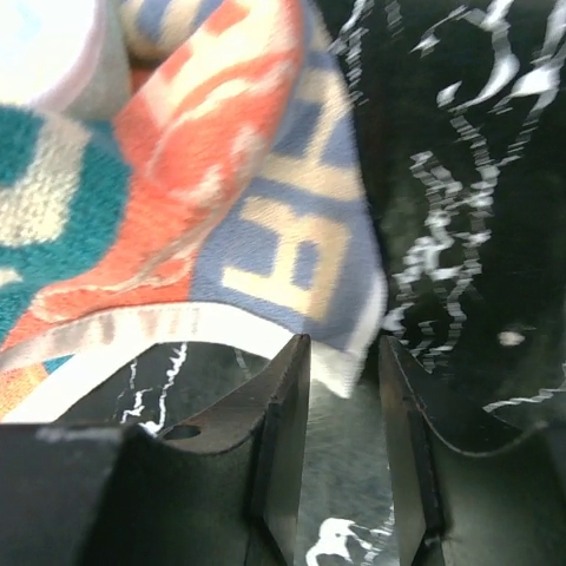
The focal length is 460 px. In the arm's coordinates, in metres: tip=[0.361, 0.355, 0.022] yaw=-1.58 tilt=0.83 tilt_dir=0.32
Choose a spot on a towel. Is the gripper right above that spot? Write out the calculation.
Towel: pixel (201, 217)
Spot straight below the gripper: (348, 345)
Error right in the image ≈ -0.015 m
Error up in the image ≈ 0.040 m
Image right, in the arm's axes = (cos(yaw), sin(yaw)) = (cos(-1.58), sin(-1.58)) = (-0.009, -1.000)
Image up, in the arm's axes = (-sin(yaw), cos(yaw)) = (1.000, -0.009)
Move = error right × image right + error up × image up = -0.015 × (-0.009, -1.000) + 0.040 × (1.000, -0.009) = (0.040, 0.015) m
Goal = tip + move = (0.361, 0.355) + (0.040, 0.015) = (0.401, 0.370) m
Distance to move = √(0.040² + 0.015²) = 0.043 m
Lined up (within 0.02 m)? 0.043 ≥ 0.02, so no
